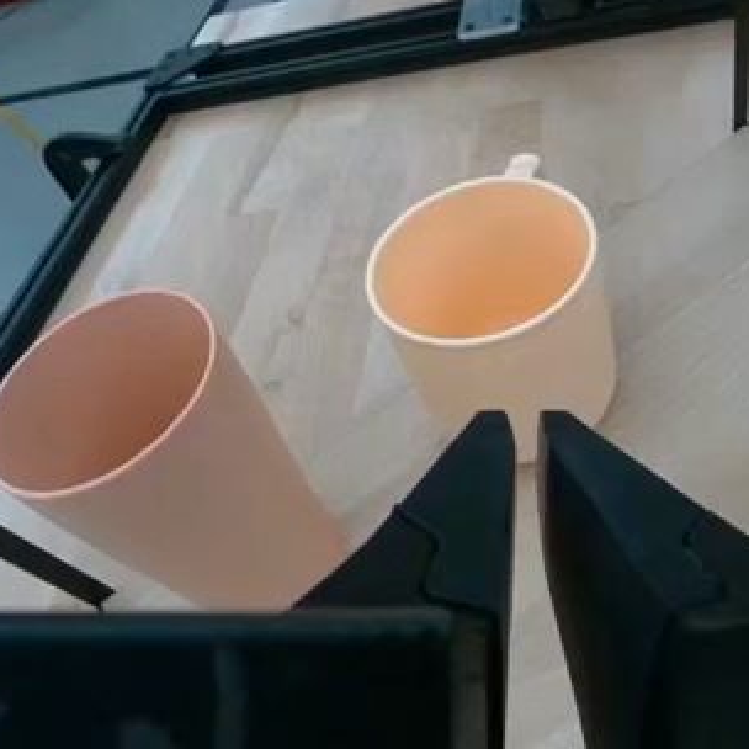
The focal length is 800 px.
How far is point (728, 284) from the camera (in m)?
0.367
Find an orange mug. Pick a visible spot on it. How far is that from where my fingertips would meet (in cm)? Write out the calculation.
Where the fingertips would meet: pixel (526, 452), depth ≈ 11.0 cm
Orange mug: pixel (491, 306), depth ≈ 34.6 cm
Forward = object depth − fingertip depth = 34.6 − 11.0 = 23.6 cm
Right of the fingertips ≈ 0.7 cm
Down from the fingertips ≈ -2.2 cm
Straight-line distance = √(forward² + right² + down²) = √(23.6² + 0.7² + (-2.2)²) = 23.7 cm
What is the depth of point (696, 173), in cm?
42.2
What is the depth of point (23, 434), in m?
0.248
